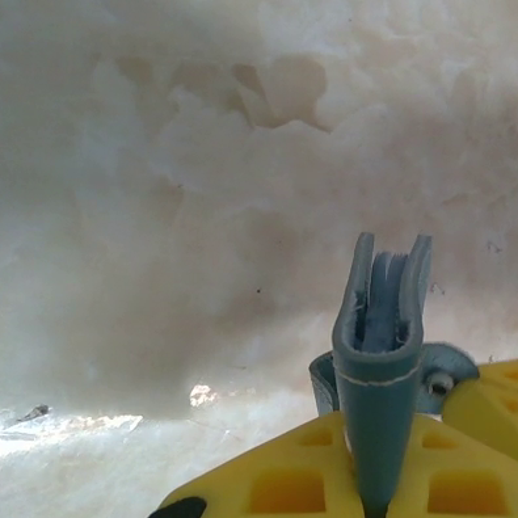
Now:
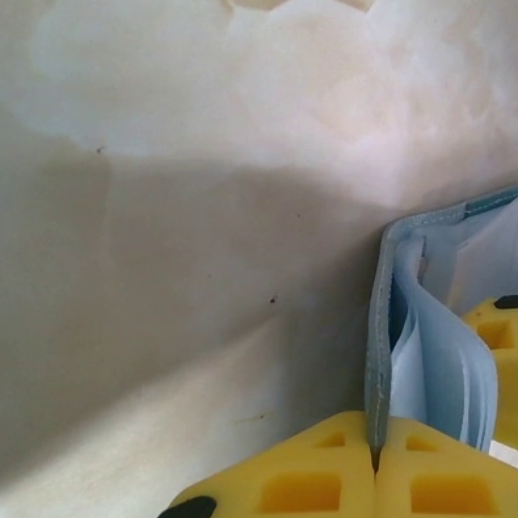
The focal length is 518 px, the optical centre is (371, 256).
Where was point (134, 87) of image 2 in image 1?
[200, 159]
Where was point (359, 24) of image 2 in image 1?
[325, 140]
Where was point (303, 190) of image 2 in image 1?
[284, 228]
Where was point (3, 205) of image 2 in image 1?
[133, 204]
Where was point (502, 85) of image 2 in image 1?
[429, 186]
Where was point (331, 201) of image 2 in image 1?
[301, 238]
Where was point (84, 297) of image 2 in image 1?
[158, 259]
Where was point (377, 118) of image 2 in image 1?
[334, 194]
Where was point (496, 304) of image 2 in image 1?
moved
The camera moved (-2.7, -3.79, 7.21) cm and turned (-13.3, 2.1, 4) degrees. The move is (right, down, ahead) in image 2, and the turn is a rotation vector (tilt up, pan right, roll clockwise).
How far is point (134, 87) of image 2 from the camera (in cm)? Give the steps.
In image 1: (200, 159)
Lens distortion: small
With the camera's turn undone = (200, 159) rotated by (13.3, -2.1, -4) degrees = (154, 39)
Parallax in y = 39 - 87 = -48 px
Pixels from centre = 39 - 256 = -217 px
Depth = (focal length * move down - pixels from centre * move ahead) / parallax = (518 * (-3.79) - (-217) * 7.21) / (-48) = (-1963.22 - (-1564.57)) / (-48) = -398.65 / (-48) = 8.3 cm
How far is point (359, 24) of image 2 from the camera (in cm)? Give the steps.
In image 1: (325, 140)
Lens distortion: small
With the camera's turn undone = (325, 140) rotated by (13.3, -2.1, -4) degrees = (288, 8)
Parallax in x = 288 - 359 = -71 px
Pixels from centre = 288 - 371 = -83 px
Depth = (focal length * move right - pixels from centre * move ahead) / parallax = (518 * (-2.7) - (-83) * 7.21) / (-71) = (-1398.6 - (-598.43)) / (-71) = -800.17 / (-71) = 11.3 cm
